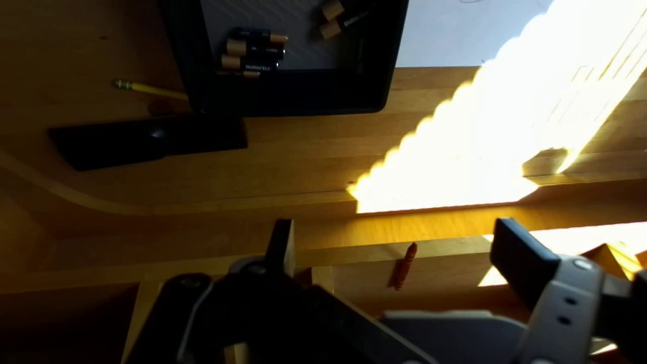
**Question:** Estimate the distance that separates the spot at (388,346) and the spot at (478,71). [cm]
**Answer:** Looks like 36.2 centimetres.

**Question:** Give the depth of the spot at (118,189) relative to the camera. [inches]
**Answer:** Depth: 18.0 inches.

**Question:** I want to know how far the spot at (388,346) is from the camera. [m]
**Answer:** The depth is 0.074 metres.

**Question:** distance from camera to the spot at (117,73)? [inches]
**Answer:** About 13.3 inches.

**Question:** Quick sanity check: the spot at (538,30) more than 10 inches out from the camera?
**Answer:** Yes.

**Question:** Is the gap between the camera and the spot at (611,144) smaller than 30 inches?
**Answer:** Yes.

